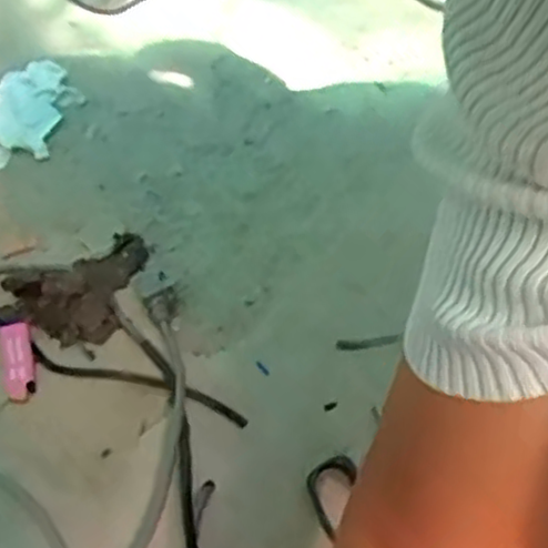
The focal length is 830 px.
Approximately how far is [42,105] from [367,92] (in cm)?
32.3

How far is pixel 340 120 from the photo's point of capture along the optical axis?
0.834m

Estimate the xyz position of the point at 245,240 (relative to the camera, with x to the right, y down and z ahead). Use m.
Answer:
(-0.024, -0.028, 0.702)

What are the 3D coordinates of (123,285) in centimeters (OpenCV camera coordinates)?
(-12.0, 0.9, 66.4)

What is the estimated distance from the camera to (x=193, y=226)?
2.343 feet

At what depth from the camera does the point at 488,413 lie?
0.725 feet

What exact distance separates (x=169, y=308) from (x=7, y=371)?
126mm

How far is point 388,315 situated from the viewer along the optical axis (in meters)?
0.644

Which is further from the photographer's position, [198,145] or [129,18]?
[129,18]

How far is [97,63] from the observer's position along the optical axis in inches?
33.86

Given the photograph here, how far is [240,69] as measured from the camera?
0.888 metres

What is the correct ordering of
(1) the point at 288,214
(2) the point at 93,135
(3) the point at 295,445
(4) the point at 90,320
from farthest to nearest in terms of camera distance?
1. (2) the point at 93,135
2. (1) the point at 288,214
3. (4) the point at 90,320
4. (3) the point at 295,445

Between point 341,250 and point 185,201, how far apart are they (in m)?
0.154

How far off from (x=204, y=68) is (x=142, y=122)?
11.3cm

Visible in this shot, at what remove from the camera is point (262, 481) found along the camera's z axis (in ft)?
1.801

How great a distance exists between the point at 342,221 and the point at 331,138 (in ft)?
0.429

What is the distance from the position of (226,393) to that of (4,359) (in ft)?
0.542

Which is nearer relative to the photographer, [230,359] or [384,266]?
[230,359]

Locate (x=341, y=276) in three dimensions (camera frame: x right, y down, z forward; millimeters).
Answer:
(53, 2, 663)

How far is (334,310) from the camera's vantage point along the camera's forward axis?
2.125 feet

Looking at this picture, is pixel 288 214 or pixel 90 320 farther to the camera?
pixel 288 214

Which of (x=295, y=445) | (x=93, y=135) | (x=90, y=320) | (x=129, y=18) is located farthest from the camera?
(x=129, y=18)

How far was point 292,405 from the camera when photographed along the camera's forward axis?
0.592 metres
